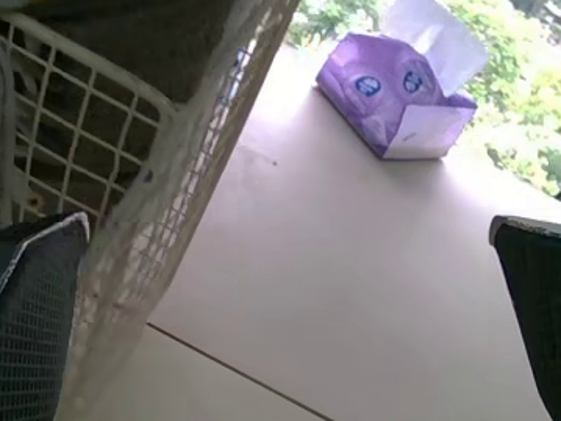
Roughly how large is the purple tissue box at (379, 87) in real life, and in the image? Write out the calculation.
True size ≈ 12.3 cm
Edge pixels: (336, 49), (449, 148)
Size in the image = √((449 - 336)² + (148 - 49)²) = 150 px
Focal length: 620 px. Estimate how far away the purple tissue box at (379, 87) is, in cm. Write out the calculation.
Distance = focal length · true size / size in the image = 620 · 12.3 / 150 = 50.8 cm
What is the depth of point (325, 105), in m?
0.601
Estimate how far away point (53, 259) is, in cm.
8.7
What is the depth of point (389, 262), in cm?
45.8
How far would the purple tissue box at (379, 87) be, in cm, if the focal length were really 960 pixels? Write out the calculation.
Distance = focal length · true size / size in the image = 960 · 12.3 / 150 = 78.7 cm
